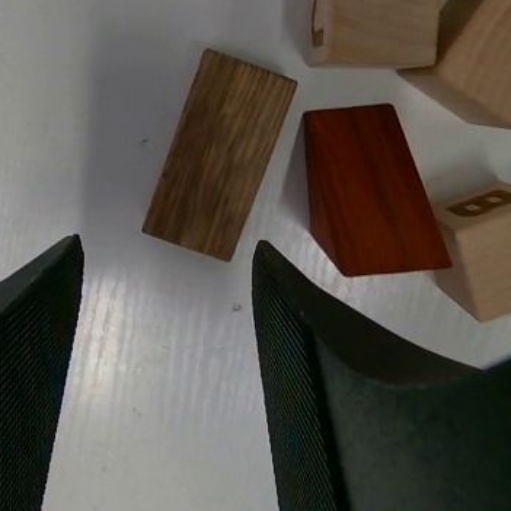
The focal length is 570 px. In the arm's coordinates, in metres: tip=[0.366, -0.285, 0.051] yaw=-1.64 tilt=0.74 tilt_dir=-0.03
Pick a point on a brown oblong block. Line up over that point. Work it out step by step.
Brown oblong block: pixel (374, 227)
Spot straight below the gripper: (171, 229)
Gap right in the picture ≈ 0.058 m
Gap up in the picture ≈ 0.005 m
Picture right, in the arm's axes = (cos(yaw), sin(yaw)) = (cos(-1.64), sin(-1.64)) = (-0.069, -0.998)
Picture up, in the arm's axes = (-sin(yaw), cos(yaw)) = (0.998, -0.069)
Move = gap right * picture right + gap up * picture up = 0.058 * (-0.069, -0.998) + 0.005 * (0.998, -0.069) = (0.001, -0.058) m
Goal = tip + move = (0.366, -0.285) + (0.001, -0.058) = (0.367, -0.343) m
Length of the move = sqrt(0.001^2 + (-0.058)^2) = 0.058 m
Lined up before the move (within 0.02 m)? 0.058 >= 0.02, so no
